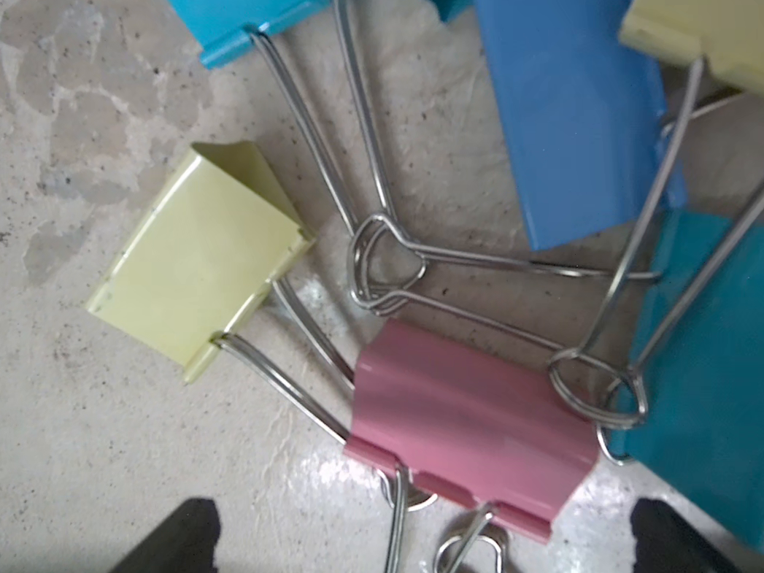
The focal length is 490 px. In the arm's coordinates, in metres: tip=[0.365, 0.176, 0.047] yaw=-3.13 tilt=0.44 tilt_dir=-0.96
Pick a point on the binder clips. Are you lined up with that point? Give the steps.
Binder clips: at (470, 425)
Going straight down, the gripper lands at: (446, 481)
Offset right in the image ≈ 0.006 m
Offset up in the image ≈ 0.014 m
Image right, in the arm's axes = (cos(yaw), sin(yaw)) = (cos(-3.13), sin(-3.13)) = (-1.000, -0.012)
Image up, in the arm's axes = (-sin(yaw), cos(yaw)) = (0.012, -1.000)
Move = offset right × image right + offset up × image up = 0.006 × (-1.000, -0.012) + 0.014 × (0.012, -1.000) = (-0.006, -0.014) m
Target = tip + move = (0.365, 0.176) + (-0.006, -0.014) = (0.359, 0.162) m
Distance to move = √((-0.006)² + (-0.014)²) = 0.015 m
Lined up (within 0.02 m)? 0.015 < 0.02, so yes
